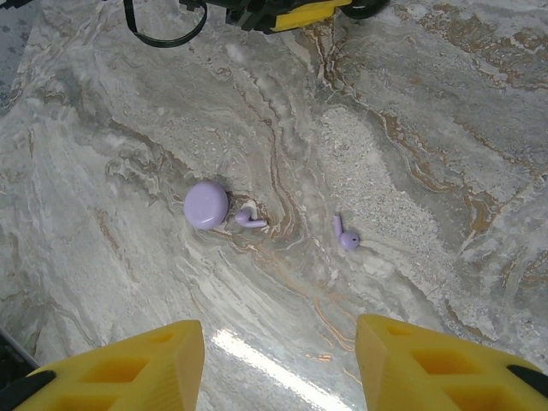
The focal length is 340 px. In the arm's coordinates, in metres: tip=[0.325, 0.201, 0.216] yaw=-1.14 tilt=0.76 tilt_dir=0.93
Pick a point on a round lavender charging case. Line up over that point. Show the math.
Round lavender charging case: pixel (207, 205)
Where the gripper would land: (380, 295)
Offset right in the image ≈ -0.156 m
Offset up in the image ≈ 0.086 m
Image right, in the arm's axes = (cos(yaw), sin(yaw)) = (cos(-1.14), sin(-1.14)) = (0.418, -0.909)
Image up, in the arm's axes = (-sin(yaw), cos(yaw)) = (0.909, 0.418)
Move = offset right × image right + offset up × image up = -0.156 × (0.418, -0.909) + 0.086 × (0.909, 0.418) = (0.013, 0.178) m
New position = tip + move = (0.325, 0.201) + (0.013, 0.178) = (0.338, 0.379) m
Distance to move = √(0.013² + 0.178²) = 0.178 m
Lined up already (within 0.02 m)? 0.178 ≥ 0.02, so no
